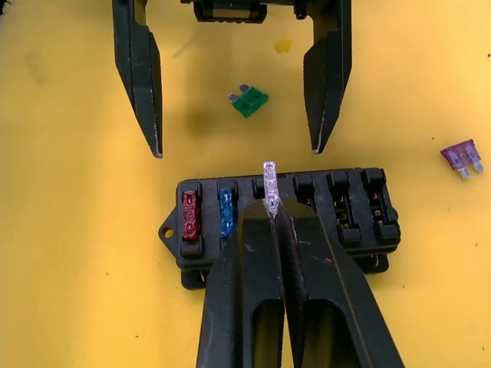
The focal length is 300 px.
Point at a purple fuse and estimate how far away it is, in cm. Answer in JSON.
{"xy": [462, 159], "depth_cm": 16.3}
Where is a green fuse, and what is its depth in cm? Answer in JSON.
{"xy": [249, 100], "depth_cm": 17.5}
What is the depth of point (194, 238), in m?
0.115
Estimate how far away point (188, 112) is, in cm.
17.2
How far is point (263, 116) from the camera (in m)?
0.174
